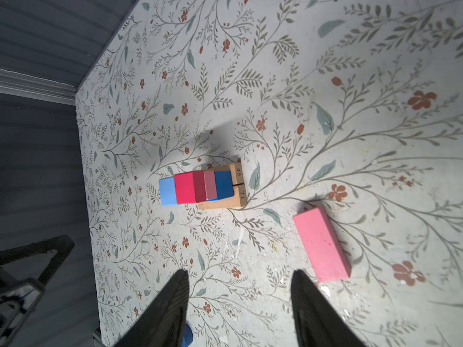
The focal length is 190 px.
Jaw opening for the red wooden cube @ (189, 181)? 3.3 cm
